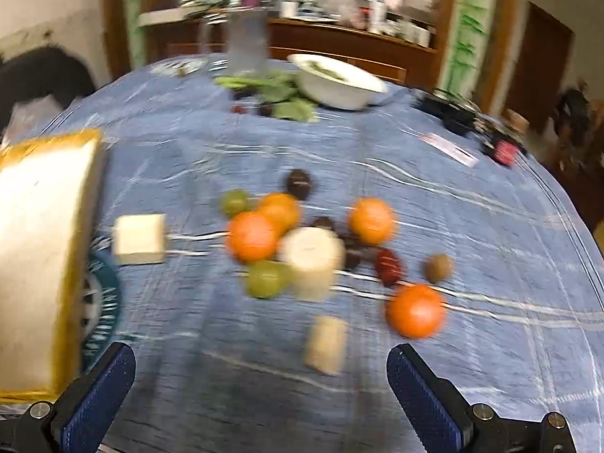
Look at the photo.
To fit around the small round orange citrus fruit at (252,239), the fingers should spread 3.2 centimeters.
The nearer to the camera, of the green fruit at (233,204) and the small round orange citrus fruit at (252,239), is the small round orange citrus fruit.
